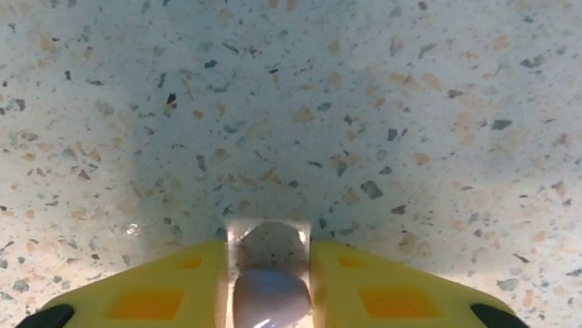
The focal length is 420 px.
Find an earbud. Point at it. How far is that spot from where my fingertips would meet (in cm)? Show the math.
Where the fingertips would meet: at (268, 260), depth ≈ 9.3 cm
Earbud: at (272, 299), depth ≈ 8.5 cm
Ahead = object depth - fingertip depth = 8.5 - 9.3 = -0.8 cm
Right of the fingertips ≈ 0.1 cm
Down from the fingertips ≈ 0.5 cm
Straight-line distance = √(ahead² + right² + down²) = √((-0.8)² + 0.1² + 0.5²) = 0.9 cm
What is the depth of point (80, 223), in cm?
9.1
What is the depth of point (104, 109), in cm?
8.3
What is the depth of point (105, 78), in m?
0.081
